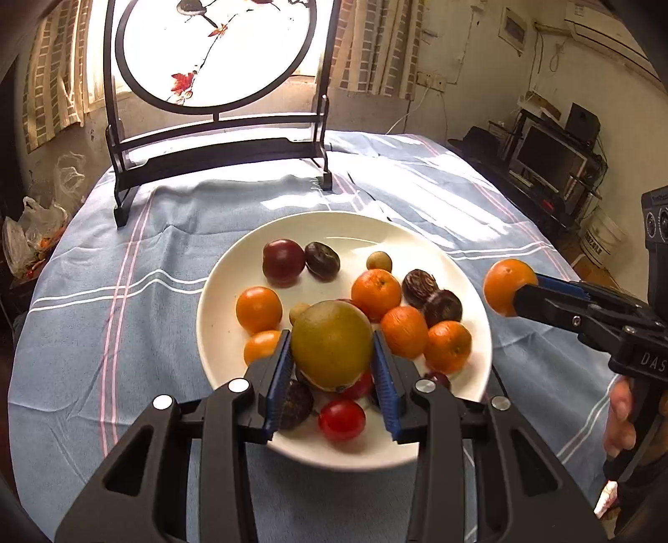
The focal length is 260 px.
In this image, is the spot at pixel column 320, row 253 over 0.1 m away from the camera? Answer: yes
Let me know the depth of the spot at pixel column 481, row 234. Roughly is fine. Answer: about 0.38 m
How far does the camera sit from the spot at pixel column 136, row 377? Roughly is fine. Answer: about 0.16 m
